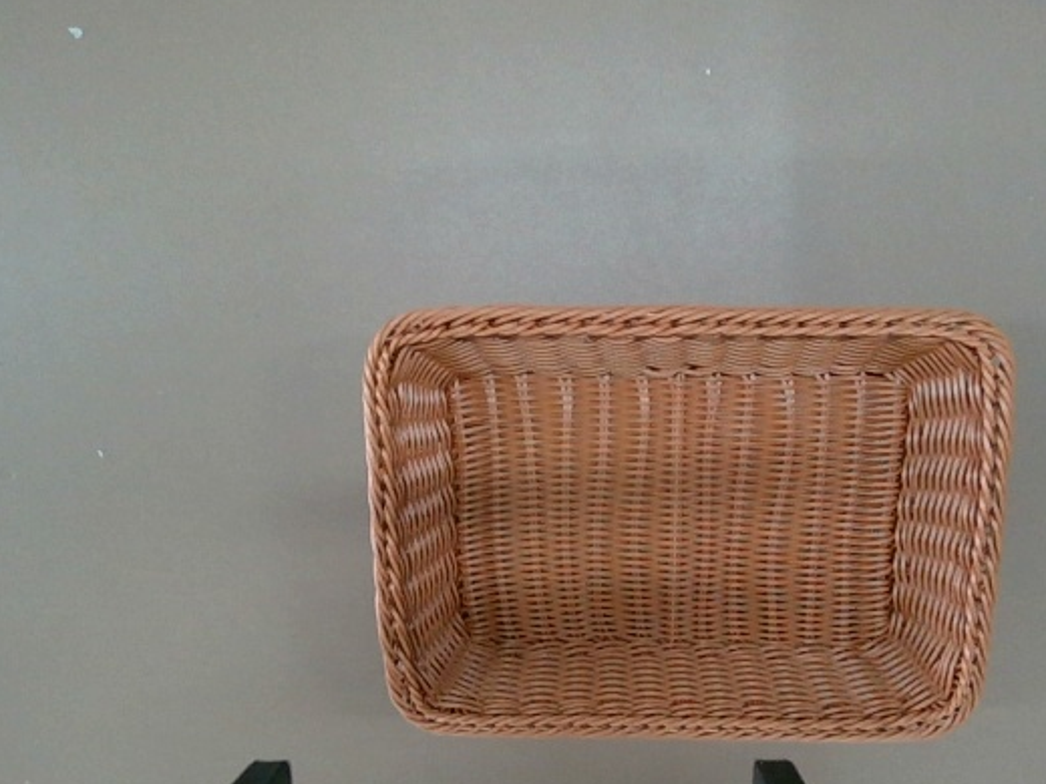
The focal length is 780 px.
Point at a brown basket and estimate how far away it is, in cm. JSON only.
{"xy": [688, 322], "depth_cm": 40.4}
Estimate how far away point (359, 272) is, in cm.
46.5
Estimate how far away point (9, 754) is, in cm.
53.4
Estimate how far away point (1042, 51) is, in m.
0.430
